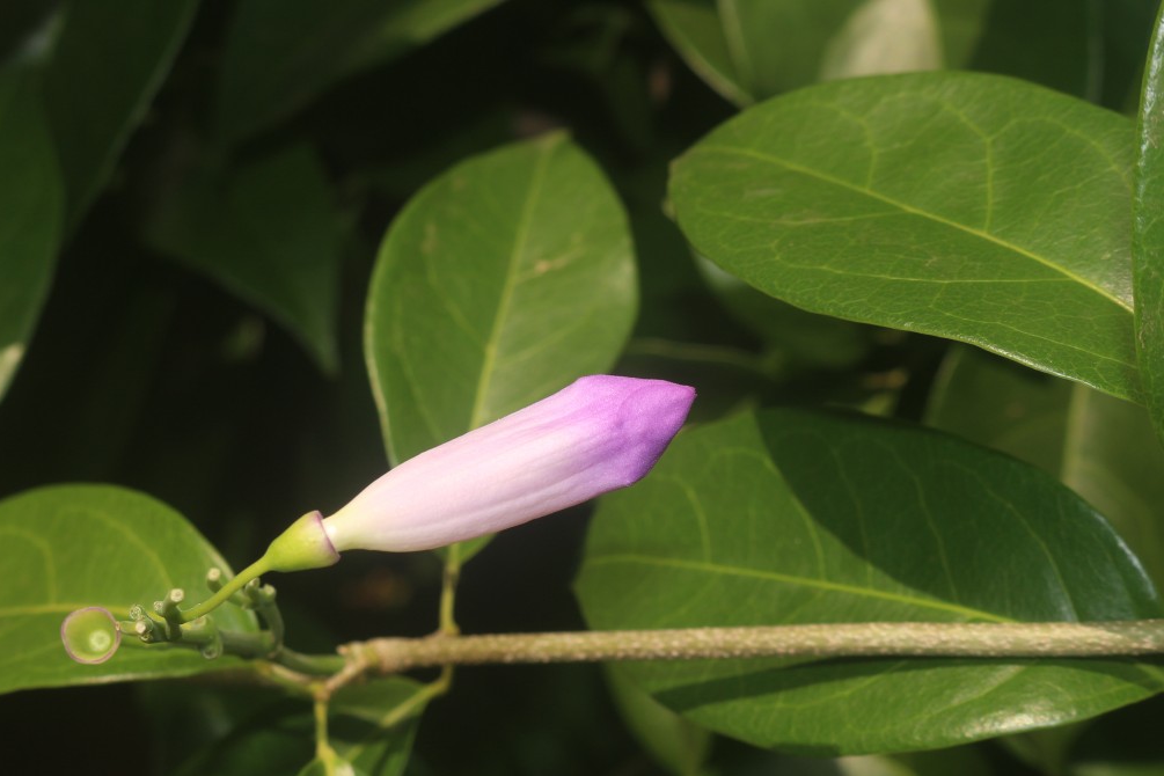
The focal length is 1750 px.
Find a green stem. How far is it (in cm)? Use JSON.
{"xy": [225, 591], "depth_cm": 20.3}
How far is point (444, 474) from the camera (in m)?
0.206
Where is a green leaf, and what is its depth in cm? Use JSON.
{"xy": [934, 214], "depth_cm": 22.4}
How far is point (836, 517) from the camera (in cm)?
24.0
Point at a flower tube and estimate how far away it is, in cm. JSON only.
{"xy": [499, 471], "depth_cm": 20.3}
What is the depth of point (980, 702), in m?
0.217
